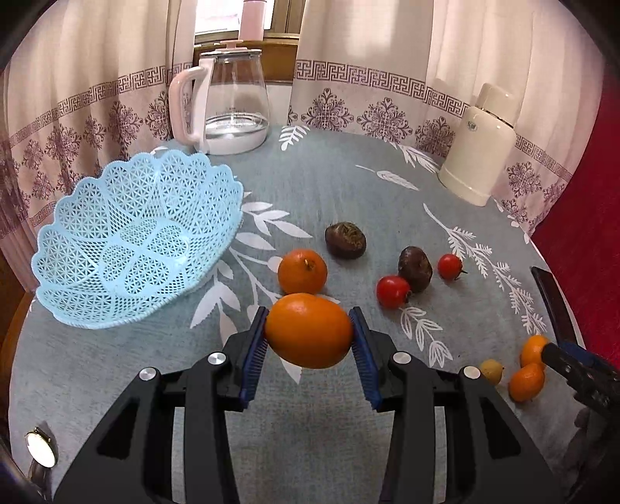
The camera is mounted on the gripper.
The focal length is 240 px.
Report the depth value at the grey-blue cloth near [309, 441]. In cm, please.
The estimated depth of the grey-blue cloth near [309, 441] from the camera is 11.5 cm.
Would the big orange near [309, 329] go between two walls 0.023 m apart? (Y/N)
N
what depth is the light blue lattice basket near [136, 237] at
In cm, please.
The z-distance from the camera to the light blue lattice basket near [136, 237] is 20.3 cm.
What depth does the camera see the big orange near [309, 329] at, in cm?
Along the camera's viewing axis, the big orange near [309, 329] is 9.6 cm out.
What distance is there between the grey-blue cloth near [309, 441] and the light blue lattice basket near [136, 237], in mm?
The actual distance between the grey-blue cloth near [309, 441] and the light blue lattice basket near [136, 237] is close to 242 mm.
